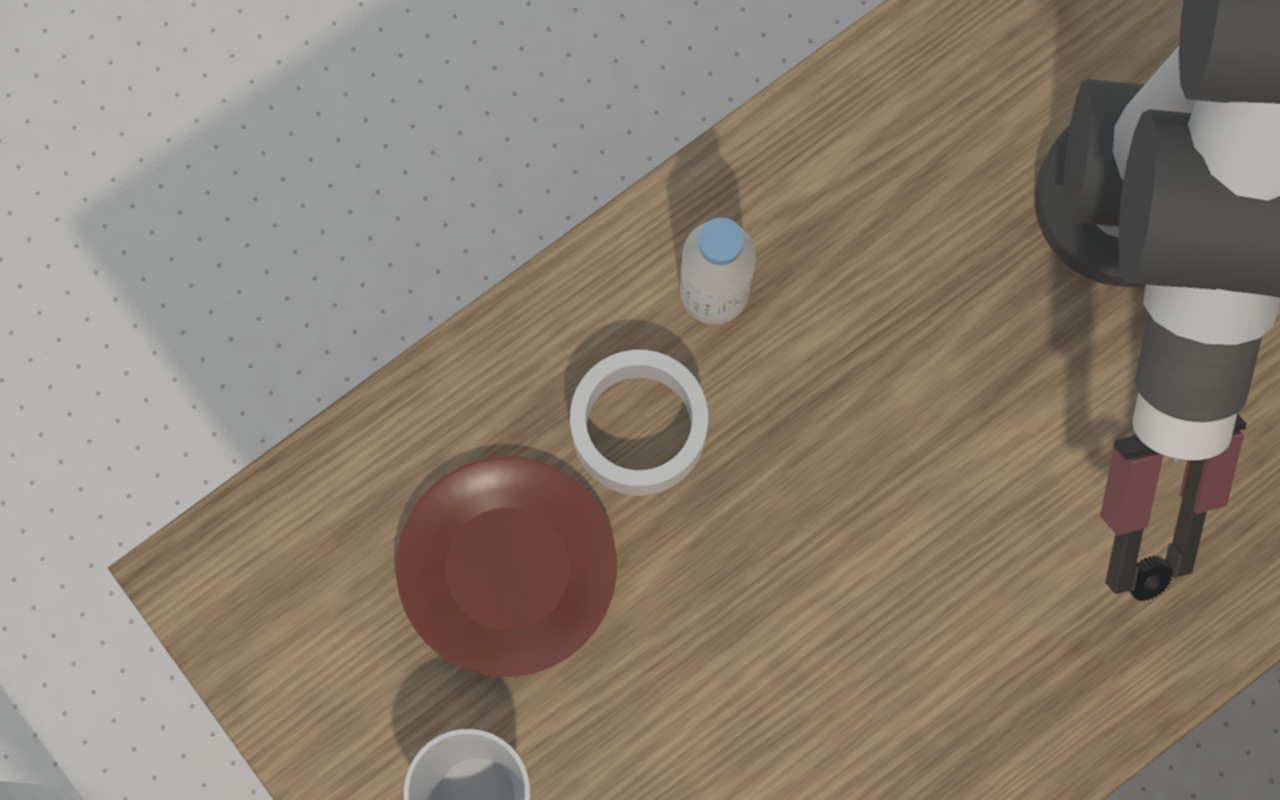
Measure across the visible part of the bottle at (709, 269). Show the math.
Real size ≈ 4.9 cm
Opposite edges: (681, 267), (752, 273)
Apparent size = √((752 - 681)² + (273 - 267)²) = 71 px
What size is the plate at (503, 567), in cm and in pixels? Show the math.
Real size ≈ 15.7 cm
Opposite edges: (396, 567), (616, 567)
Apparent size = 616 - 396 = 220 px
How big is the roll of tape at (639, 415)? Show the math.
Real size ≈ 10.3 cm
Opposite edges: (639, 350), (639, 494)
Apparent size = 494 - 350 = 144 px
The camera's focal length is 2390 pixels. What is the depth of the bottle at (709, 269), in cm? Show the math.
Distance = focal length · real size / apparent size = 2390 · 4.9 / 71 = 164.9 cm
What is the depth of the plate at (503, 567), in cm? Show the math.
Distance = focal length · real size / apparent size = 2390 · 15.7 / 220 = 170.6 cm
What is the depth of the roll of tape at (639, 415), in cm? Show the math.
Distance = focal length · real size / apparent size = 2390 · 10.3 / 144 = 171.0 cm
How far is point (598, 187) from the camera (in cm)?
259.3
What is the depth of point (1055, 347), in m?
1.75
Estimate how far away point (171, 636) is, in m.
1.71
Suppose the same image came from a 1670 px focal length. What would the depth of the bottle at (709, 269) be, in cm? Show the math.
Distance = focal length · real size / apparent size = 1670 · 4.9 / 71 = 115.3 cm
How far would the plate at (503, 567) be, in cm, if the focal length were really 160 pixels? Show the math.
Distance = focal length · real size / apparent size = 160 · 15.7 / 220 = 11.4 cm
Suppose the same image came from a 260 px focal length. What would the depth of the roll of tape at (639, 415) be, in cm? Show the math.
Distance = focal length · real size / apparent size = 260 · 10.3 / 144 = 18.6 cm
